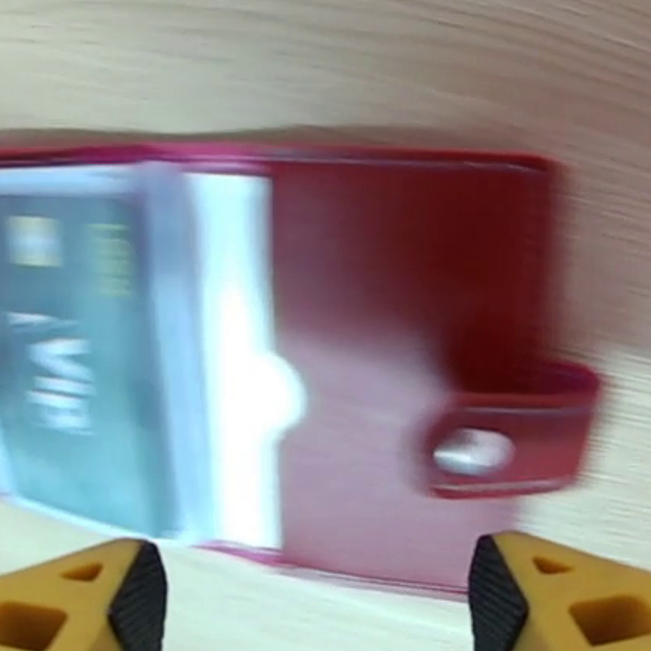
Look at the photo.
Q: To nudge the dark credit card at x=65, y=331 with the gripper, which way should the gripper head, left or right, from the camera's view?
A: left
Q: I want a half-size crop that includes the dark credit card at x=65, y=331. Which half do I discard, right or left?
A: right
